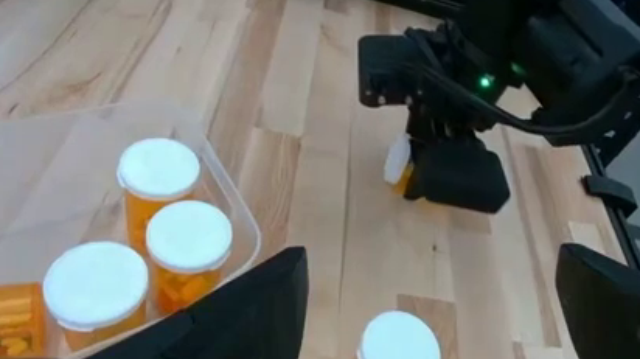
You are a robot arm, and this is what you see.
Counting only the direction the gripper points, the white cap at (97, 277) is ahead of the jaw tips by 9.5cm.
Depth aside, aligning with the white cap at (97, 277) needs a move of 14.0cm left and 6.0cm down.
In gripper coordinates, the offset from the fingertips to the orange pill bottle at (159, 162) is 15.1cm left, 3.8cm down and 19.1cm forward.
